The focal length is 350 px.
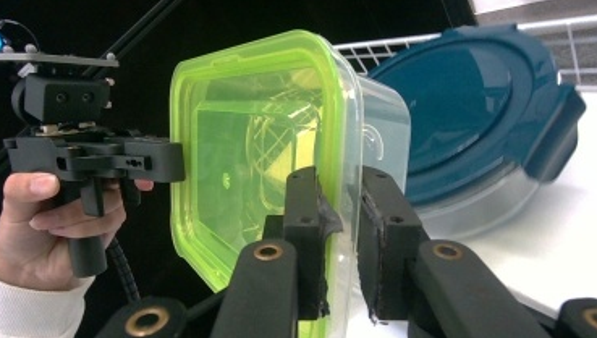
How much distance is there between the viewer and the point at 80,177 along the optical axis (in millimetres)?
216

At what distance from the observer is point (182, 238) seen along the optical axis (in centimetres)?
25.0

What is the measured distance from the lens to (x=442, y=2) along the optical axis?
4.162ft

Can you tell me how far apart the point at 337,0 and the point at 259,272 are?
5.012ft

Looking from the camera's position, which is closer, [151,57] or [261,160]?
[261,160]

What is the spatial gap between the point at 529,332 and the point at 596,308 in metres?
0.02

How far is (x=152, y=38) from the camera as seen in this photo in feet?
3.56

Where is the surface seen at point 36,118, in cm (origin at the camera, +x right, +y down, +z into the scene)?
(-18.9, -3.6, 25.7)

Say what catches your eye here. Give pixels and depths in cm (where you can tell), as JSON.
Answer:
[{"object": "dark blue lid", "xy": [482, 110]}, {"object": "box", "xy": [248, 144], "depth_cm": 20.8}]

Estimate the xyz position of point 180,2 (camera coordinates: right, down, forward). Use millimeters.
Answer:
(-365, -516, 1102)

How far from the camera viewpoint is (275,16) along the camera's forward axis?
1326 millimetres

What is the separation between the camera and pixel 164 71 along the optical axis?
113.7cm

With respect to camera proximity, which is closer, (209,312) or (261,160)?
(209,312)

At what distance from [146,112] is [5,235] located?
952 millimetres

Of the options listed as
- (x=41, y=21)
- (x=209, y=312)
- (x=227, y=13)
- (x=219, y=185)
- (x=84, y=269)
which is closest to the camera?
(x=209, y=312)

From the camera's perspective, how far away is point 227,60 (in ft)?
0.63

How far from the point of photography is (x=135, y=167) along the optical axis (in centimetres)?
21.9

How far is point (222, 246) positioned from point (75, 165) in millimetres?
100
